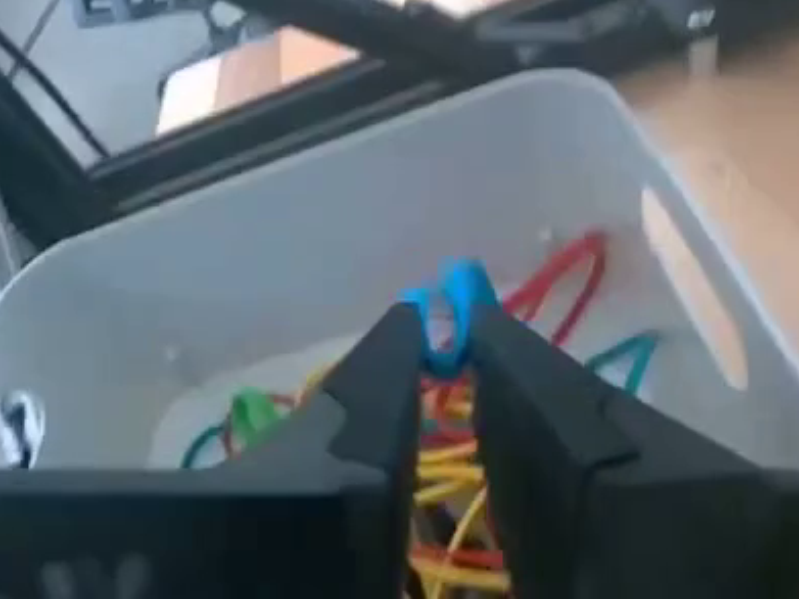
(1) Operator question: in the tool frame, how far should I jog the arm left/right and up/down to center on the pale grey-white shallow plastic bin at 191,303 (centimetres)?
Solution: left: 7.8 centimetres / down: 4.9 centimetres
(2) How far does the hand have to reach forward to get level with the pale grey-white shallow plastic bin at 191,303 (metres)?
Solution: 0.112 metres
